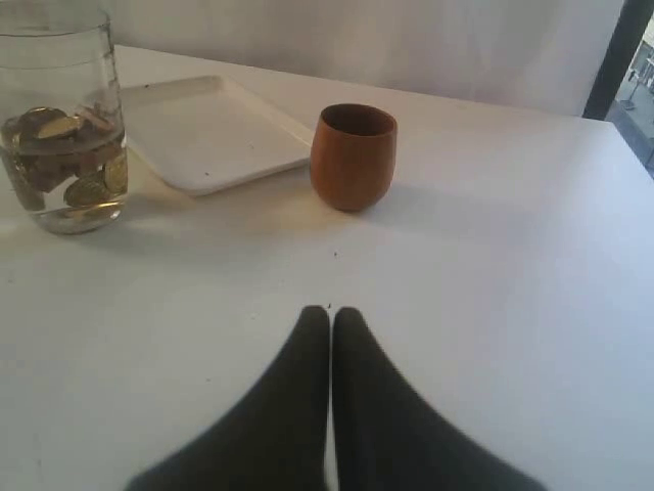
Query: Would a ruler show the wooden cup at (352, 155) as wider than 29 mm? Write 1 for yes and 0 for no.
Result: 1
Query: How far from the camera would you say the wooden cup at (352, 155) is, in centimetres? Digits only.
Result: 40
